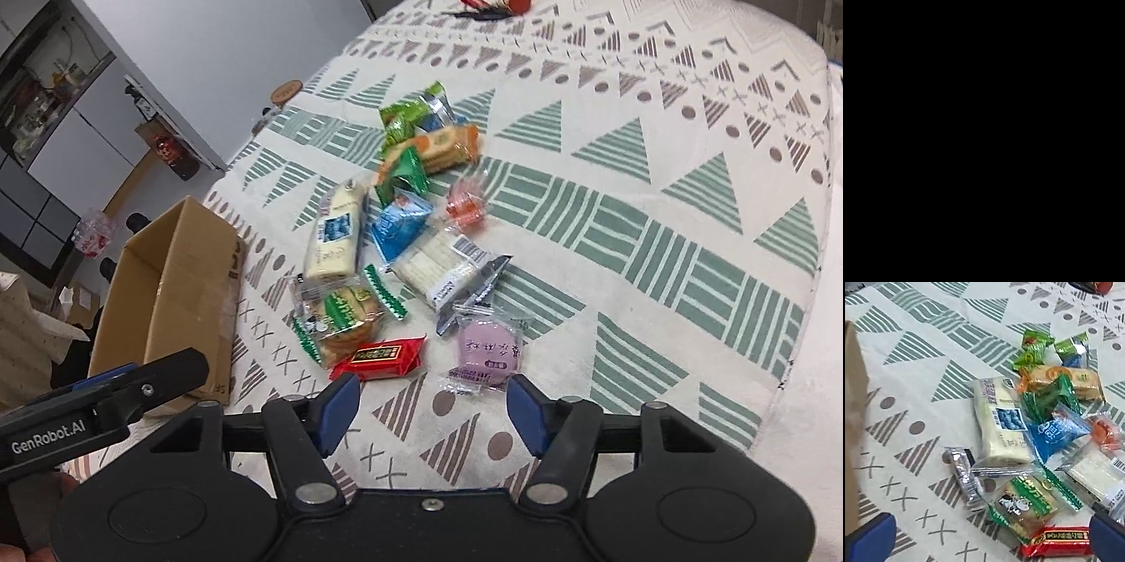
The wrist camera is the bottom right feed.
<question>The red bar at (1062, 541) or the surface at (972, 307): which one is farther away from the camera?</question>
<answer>the surface at (972, 307)</answer>
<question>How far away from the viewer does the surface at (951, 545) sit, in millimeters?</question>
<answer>about 267 millimeters</answer>
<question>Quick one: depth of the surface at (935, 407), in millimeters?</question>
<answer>about 358 millimeters</answer>
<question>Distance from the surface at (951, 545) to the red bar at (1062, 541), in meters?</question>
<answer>about 0.09 meters</answer>
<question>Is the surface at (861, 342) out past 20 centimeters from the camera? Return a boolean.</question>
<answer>true</answer>
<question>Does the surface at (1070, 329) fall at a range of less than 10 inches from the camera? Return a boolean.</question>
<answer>false</answer>
